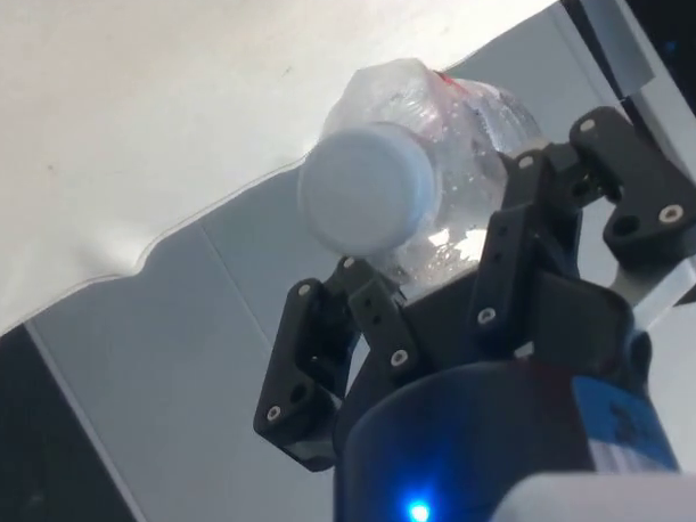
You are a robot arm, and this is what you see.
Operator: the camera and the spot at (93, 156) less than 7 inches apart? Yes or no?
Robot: No.
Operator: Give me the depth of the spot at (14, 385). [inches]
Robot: 45.3 inches.
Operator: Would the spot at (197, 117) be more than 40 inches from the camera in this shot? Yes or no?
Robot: No.
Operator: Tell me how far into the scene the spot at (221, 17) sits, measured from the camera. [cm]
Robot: 34.4 centimeters.
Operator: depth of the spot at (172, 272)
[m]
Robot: 1.166 meters.
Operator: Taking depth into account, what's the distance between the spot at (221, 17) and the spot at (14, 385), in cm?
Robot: 99.5 centimeters.
